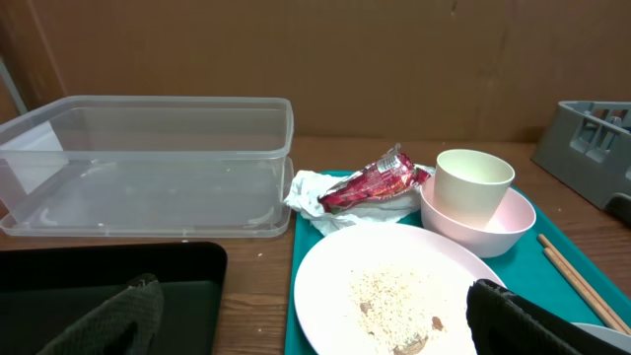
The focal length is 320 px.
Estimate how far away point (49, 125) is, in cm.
40.5
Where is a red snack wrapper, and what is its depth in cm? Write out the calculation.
Pixel: (388, 177)
Edges: (332, 213), (411, 162)
Span in the image = √((411 − 332)² + (213 − 162)²) = 94 px
Real span ≈ 10.7 cm
Depth = focal length × real span ÷ span in the image = 320 × 10.7 ÷ 94 = 36.4 cm
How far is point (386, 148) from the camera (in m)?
0.578
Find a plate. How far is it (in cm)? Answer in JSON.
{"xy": [367, 245], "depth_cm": 33.9}
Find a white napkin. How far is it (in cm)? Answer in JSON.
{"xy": [312, 182], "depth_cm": 38.9}
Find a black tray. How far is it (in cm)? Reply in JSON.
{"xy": [57, 281], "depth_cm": 28.5}
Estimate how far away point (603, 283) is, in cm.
30.2
